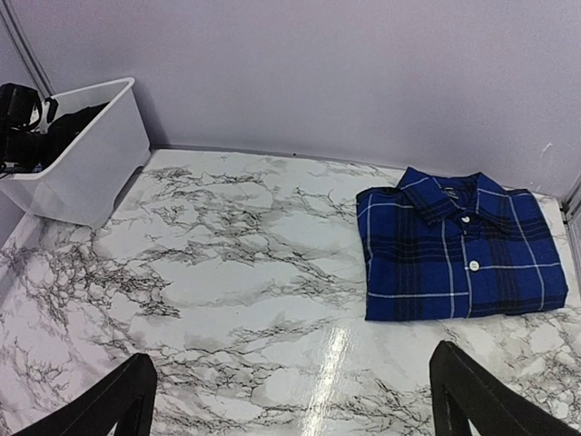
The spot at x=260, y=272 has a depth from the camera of 41.1 cm.
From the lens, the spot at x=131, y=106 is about 51.7 cm away.
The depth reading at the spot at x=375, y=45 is 36.6 cm.
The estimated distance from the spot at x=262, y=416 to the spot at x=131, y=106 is 54.6 cm.
